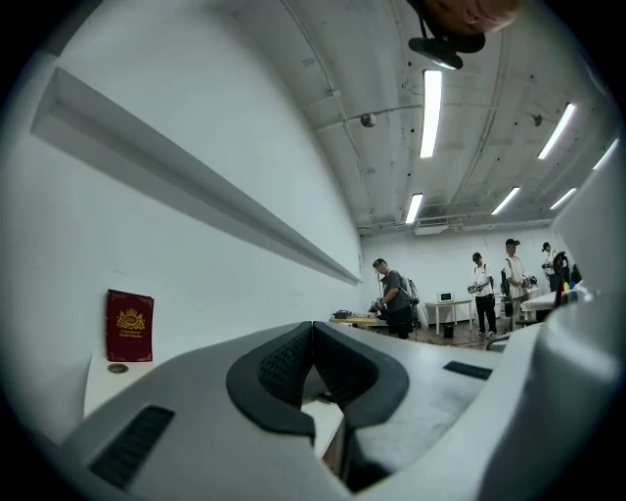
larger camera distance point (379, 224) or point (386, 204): point (379, 224)
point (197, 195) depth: 54 cm
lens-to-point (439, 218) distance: 367 cm
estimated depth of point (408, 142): 191 cm
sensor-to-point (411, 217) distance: 336 cm
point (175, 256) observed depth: 46 cm
